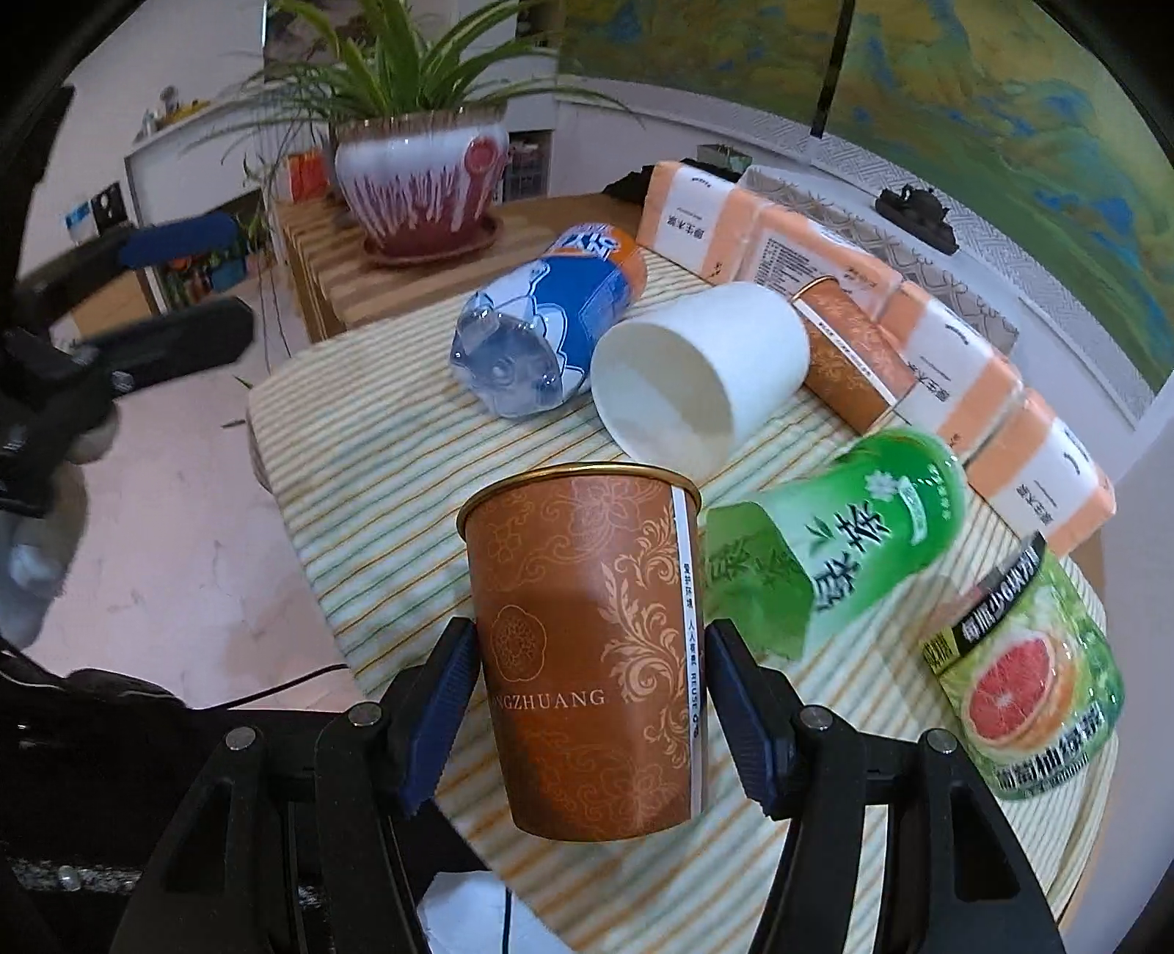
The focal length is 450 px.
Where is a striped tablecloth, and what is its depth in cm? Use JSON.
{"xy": [412, 470], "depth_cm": 19.6}
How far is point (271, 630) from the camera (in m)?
0.82
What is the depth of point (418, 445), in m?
0.20
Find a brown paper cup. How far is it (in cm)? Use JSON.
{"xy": [588, 632], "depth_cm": 9.3}
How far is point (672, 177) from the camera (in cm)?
30.0
